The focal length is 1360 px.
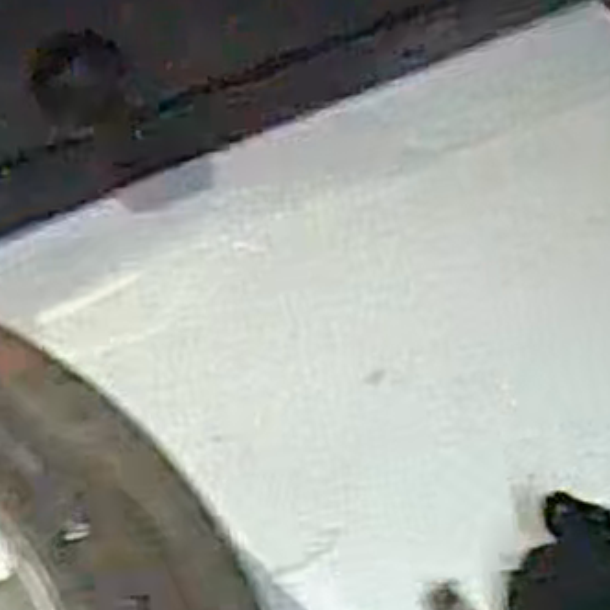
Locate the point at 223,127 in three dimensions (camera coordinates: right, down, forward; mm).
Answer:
(-58, -124, 966)

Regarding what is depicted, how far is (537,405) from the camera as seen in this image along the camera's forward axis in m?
0.87

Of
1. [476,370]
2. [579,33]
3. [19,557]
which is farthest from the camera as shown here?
[579,33]

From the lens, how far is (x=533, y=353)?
0.89 m

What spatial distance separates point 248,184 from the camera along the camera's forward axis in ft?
3.14

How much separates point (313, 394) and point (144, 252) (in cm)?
15.5

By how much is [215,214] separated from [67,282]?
0.381 ft

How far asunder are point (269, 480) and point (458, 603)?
140mm

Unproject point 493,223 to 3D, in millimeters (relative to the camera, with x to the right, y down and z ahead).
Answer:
(127, -55, 939)

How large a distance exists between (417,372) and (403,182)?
0.478 feet

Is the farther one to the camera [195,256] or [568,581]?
[195,256]

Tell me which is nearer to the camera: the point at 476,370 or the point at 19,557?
the point at 19,557

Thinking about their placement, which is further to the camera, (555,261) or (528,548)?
(555,261)

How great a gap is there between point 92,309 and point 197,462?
0.13 meters

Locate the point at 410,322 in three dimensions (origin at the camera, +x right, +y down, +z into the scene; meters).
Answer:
(0.069, 0.012, 0.903)

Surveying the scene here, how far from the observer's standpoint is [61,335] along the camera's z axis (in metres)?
0.88

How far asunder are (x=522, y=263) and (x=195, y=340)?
22.5cm

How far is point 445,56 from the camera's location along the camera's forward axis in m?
1.00

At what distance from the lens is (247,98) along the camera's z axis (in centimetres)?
96.9

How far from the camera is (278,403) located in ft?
2.86

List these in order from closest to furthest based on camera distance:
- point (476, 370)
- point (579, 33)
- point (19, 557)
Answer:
point (19, 557), point (476, 370), point (579, 33)

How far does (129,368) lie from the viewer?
875 millimetres

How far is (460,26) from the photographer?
1.00 m
